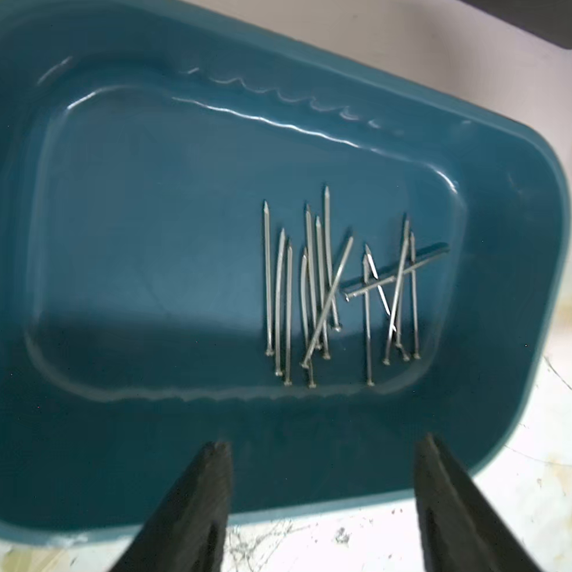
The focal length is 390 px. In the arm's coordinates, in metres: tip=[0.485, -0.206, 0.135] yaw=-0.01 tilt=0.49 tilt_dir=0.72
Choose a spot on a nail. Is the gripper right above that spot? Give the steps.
Nail: pixel (397, 292)
Where the gripper would land: (239, 315)
Offset right in the image ≈ 0.089 m
Offset up in the image ≈ 0.003 m
Image right, in the arm's axes = (cos(yaw), sin(yaw)) = (cos(-0.01), sin(-0.01)) = (1.000, -0.010)
Image up, in the arm's axes = (-sin(yaw), cos(yaw)) = (0.010, 1.000)
Move = offset right * image right + offset up * image up = 0.089 * (1.000, -0.010) + 0.003 * (0.010, 1.000) = (0.089, 0.002) m
Target = tip + move = (0.485, -0.206) + (0.089, 0.002) = (0.574, -0.204) m
Distance to move = sqrt(0.089^2 + 0.002^2) = 0.089 m
Lined up (within 0.02 m)? 0.089 >= 0.02, so no
